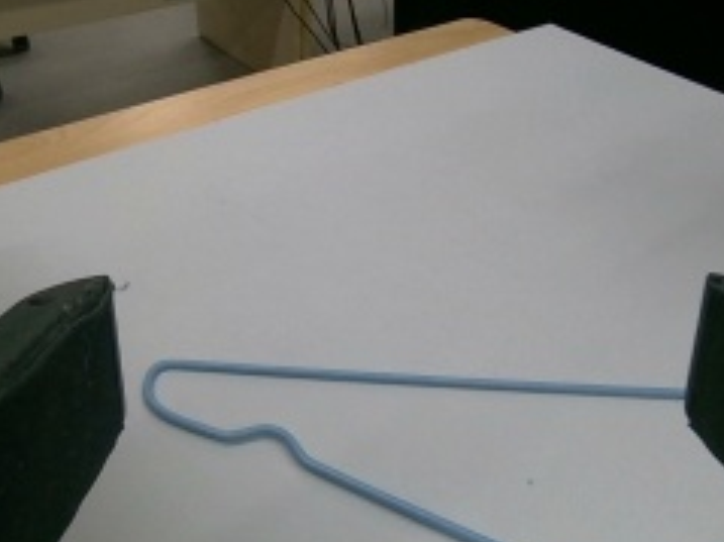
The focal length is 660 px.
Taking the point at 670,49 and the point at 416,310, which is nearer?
the point at 416,310

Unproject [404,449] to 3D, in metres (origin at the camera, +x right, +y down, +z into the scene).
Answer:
(0.018, 0.077, 0.285)

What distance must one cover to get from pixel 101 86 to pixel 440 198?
159.5 cm

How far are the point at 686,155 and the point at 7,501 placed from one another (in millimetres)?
524

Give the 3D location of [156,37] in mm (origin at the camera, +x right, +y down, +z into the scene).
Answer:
(-647, -733, 2031)

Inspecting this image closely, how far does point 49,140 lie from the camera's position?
1.604 ft

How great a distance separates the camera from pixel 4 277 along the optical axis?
349 mm

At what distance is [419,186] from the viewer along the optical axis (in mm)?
442

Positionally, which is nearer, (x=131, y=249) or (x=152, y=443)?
(x=152, y=443)

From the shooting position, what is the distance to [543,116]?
1.749ft

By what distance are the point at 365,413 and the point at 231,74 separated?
1.740 meters

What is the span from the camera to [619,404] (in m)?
0.312

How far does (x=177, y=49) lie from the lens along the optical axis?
77.75 inches

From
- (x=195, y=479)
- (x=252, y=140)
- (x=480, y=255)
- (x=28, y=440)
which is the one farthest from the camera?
(x=252, y=140)

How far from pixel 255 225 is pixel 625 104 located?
0.346 meters

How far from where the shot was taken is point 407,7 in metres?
1.550

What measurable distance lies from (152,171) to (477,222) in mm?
217

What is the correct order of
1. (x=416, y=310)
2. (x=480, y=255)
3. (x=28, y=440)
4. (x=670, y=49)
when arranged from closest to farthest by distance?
(x=28, y=440) → (x=416, y=310) → (x=480, y=255) → (x=670, y=49)

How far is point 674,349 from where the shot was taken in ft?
1.119

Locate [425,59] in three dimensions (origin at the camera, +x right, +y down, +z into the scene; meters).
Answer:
(0.063, -0.211, 0.655)

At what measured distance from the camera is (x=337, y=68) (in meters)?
0.622

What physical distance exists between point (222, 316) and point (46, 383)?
26.8 cm

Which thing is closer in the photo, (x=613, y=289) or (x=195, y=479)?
(x=195, y=479)
